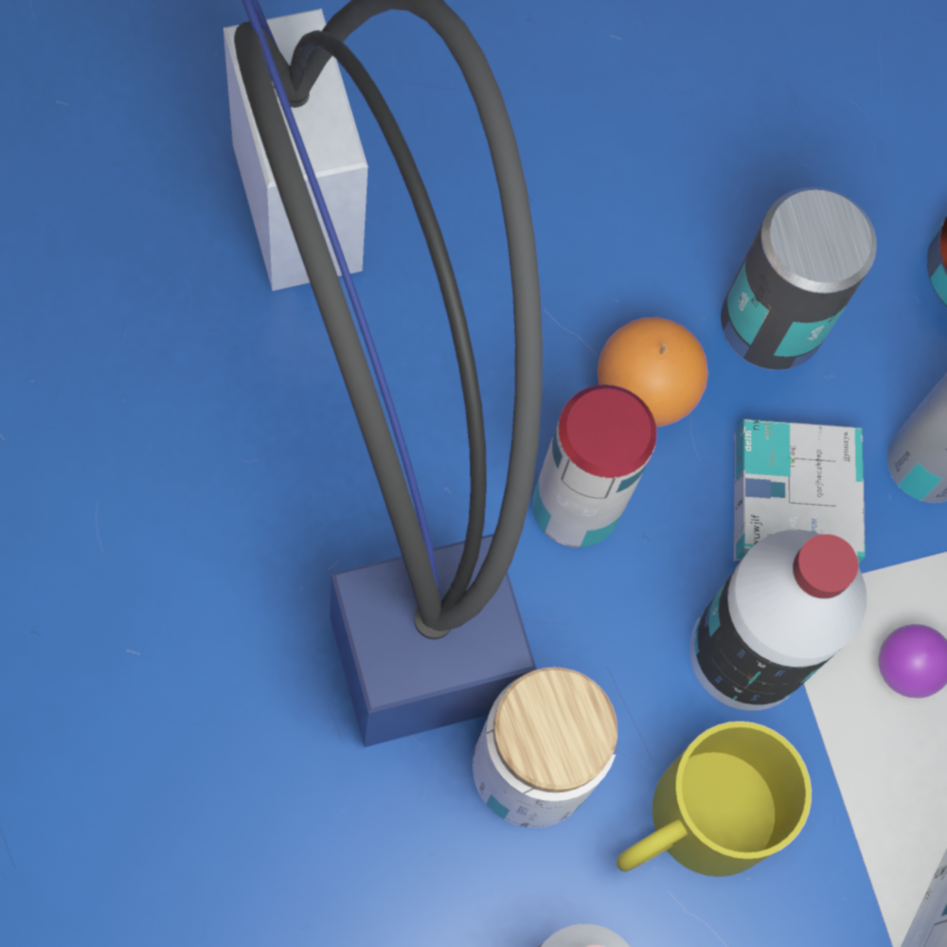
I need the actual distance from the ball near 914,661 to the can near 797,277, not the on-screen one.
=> 23 centimeters
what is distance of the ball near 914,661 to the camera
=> 106 centimeters
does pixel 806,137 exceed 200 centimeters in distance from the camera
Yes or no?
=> no
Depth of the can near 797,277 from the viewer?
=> 105 centimeters
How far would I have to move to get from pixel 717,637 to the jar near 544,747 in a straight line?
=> 13 centimeters
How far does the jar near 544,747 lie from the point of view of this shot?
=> 95 centimeters
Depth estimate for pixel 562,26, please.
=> 123 centimeters
